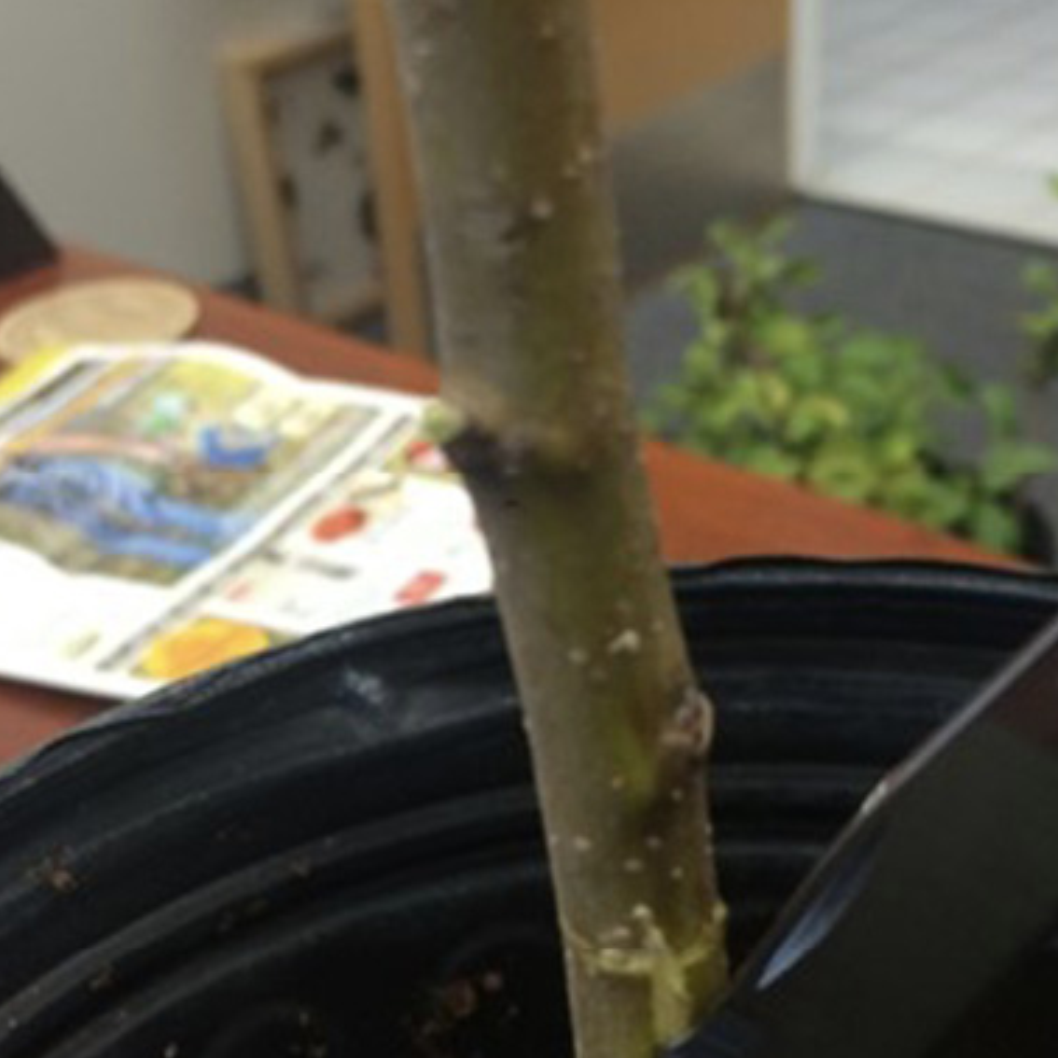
Question: what is distance between the green leafy plant at (838, 398) and the brown circular object on table at (96, 317)
Answer: 1.7 ft

Question: nearer the camera? the brown circular object on table at (96, 317) or the green leafy plant at (838, 398)
Answer: The brown circular object on table

